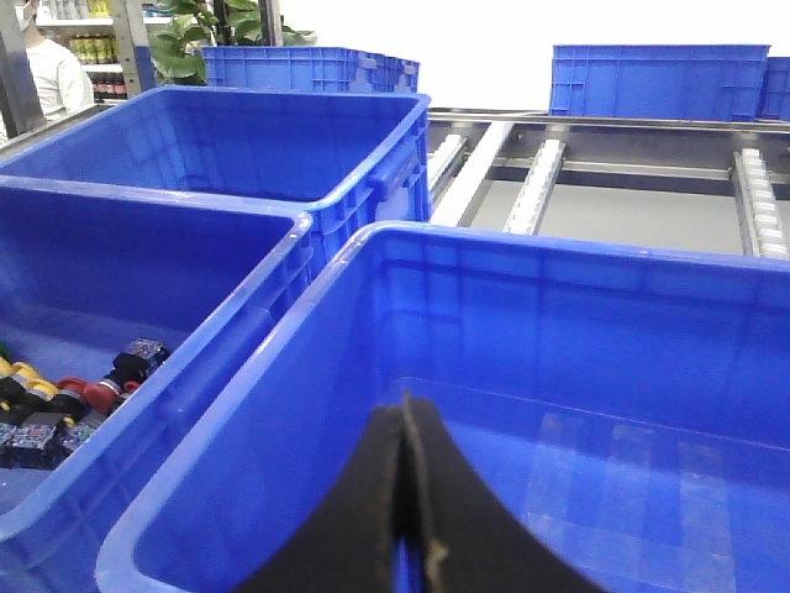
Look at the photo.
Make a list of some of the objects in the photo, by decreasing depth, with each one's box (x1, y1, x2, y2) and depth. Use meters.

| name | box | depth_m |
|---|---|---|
| blue plastic bin | [202, 47, 418, 93] | 1.610 |
| blue plastic bin | [759, 57, 790, 120] | 1.463 |
| blue plastic bin | [551, 46, 769, 121] | 1.273 |
| blue plastic bin | [0, 88, 431, 273] | 0.848 |
| blue plastic bin | [0, 177, 312, 593] | 0.655 |
| yellow plastic part | [12, 362, 41, 382] | 0.586 |
| black plastic part | [105, 355, 147, 389] | 0.571 |
| yellow plastic part | [26, 378, 58, 399] | 0.567 |
| red plastic part | [56, 377, 88, 397] | 0.564 |
| red plastic part | [83, 383, 117, 415] | 0.552 |
| black plastic part | [43, 393, 88, 421] | 0.548 |
| black plastic part | [5, 413, 64, 469] | 0.512 |
| blue plastic bin | [96, 222, 790, 593] | 0.494 |

